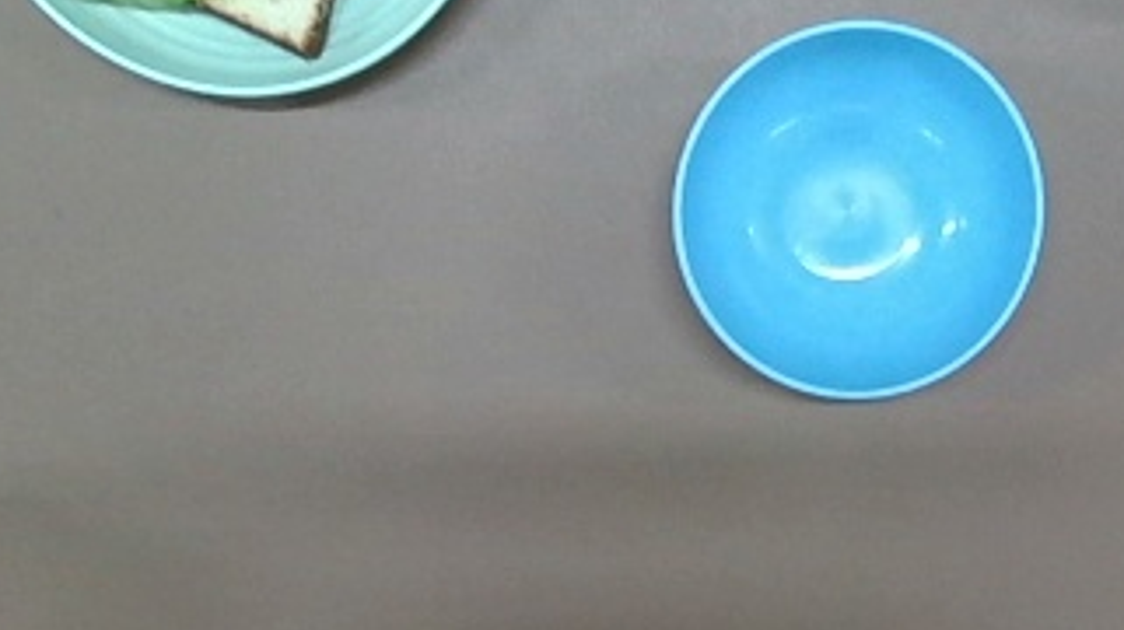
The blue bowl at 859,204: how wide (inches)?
Looks like 5.3 inches.

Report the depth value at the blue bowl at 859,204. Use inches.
Maybe 20.9 inches.

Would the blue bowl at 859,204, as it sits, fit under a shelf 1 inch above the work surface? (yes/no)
no

